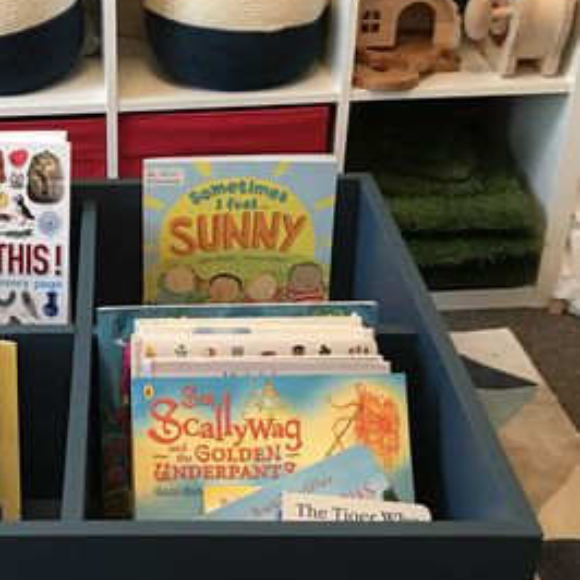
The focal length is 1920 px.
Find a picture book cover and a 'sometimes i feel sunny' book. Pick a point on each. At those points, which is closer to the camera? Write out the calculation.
Picture book cover: at (258, 432), depth ≈ 198.2 cm
'sometimes i feel sunny' book: at (238, 230), depth ≈ 232.0 cm
Depths: 198.2 < 232.0
Answer: picture book cover
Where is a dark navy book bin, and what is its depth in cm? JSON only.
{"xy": [73, 574], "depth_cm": 176.8}
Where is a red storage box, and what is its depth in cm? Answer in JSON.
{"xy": [221, 134], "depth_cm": 275.6}
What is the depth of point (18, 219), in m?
2.303
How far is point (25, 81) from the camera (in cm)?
273.4
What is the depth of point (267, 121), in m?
2.748
